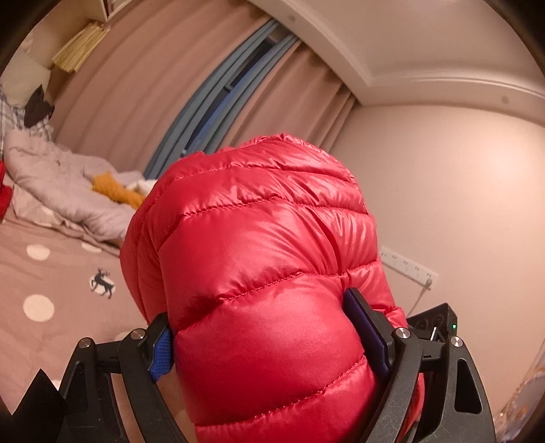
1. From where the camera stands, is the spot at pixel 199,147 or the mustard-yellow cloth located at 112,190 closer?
The mustard-yellow cloth located at 112,190
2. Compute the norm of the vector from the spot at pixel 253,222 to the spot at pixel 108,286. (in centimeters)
40.7 centimeters
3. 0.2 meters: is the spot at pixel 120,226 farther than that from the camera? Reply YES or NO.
YES
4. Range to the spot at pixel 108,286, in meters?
0.319 meters
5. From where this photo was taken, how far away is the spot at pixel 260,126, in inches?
49.1 inches
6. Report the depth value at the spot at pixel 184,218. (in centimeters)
8.6 centimeters
